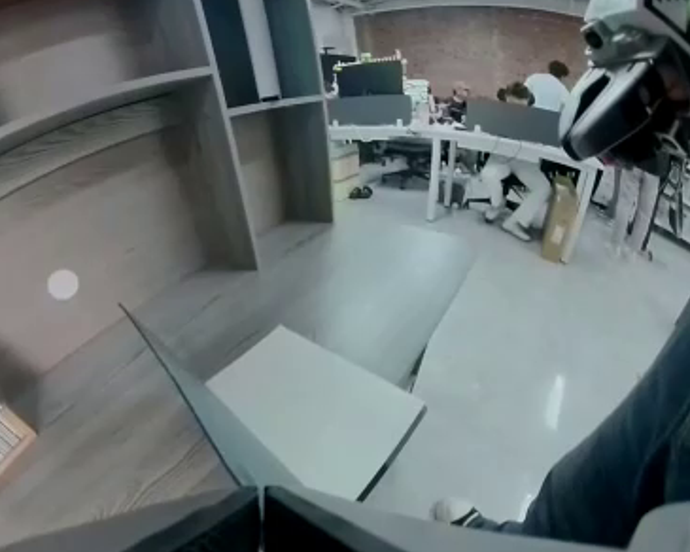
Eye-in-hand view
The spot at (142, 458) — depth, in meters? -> 0.203 meters from the camera.
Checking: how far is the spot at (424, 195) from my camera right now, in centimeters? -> I'd say 342.6 centimeters.
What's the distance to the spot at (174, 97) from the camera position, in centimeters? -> Looks like 41.1 centimeters.
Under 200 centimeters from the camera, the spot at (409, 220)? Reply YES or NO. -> NO
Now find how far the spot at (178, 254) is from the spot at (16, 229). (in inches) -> That's roughly 11.6 inches.
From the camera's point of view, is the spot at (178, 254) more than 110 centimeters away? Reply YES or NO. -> NO
